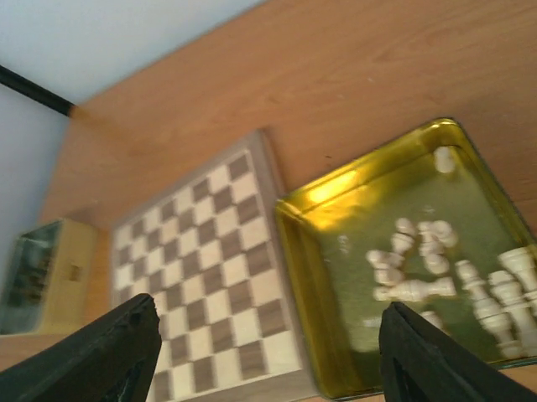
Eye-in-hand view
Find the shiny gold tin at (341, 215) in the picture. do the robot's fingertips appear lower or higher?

lower

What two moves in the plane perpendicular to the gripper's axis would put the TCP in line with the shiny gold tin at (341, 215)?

6.8 cm to the right, 9.1 cm down

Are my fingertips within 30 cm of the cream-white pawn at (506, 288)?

yes

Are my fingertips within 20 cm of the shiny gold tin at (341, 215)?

no

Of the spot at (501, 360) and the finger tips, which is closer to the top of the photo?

the finger tips

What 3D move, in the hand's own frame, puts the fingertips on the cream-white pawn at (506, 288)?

16.0 cm to the right, 8.4 cm down, 10.1 cm forward

